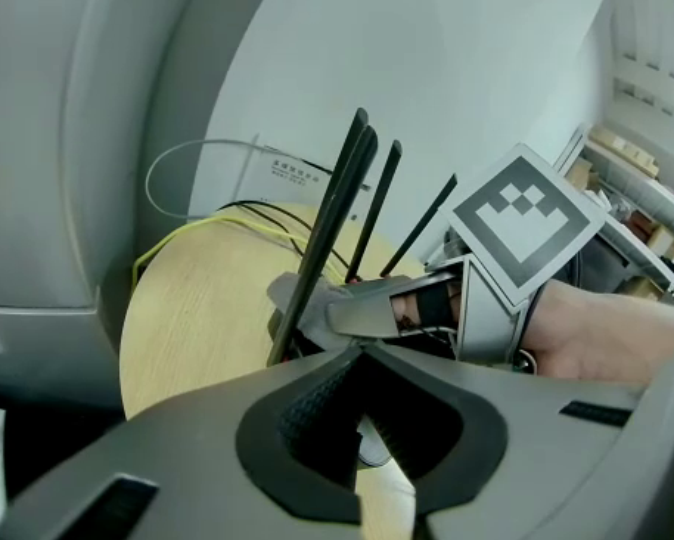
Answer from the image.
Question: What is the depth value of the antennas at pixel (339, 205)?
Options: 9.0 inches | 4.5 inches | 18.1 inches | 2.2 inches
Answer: 4.5 inches

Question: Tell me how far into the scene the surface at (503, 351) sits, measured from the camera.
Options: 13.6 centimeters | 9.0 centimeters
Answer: 9.0 centimeters

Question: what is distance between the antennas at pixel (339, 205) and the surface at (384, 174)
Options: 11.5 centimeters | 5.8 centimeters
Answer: 11.5 centimeters

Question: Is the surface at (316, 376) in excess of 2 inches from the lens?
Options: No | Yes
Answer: Yes

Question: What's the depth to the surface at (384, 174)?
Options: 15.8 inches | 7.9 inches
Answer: 7.9 inches

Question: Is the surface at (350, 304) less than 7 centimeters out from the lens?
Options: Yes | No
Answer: No

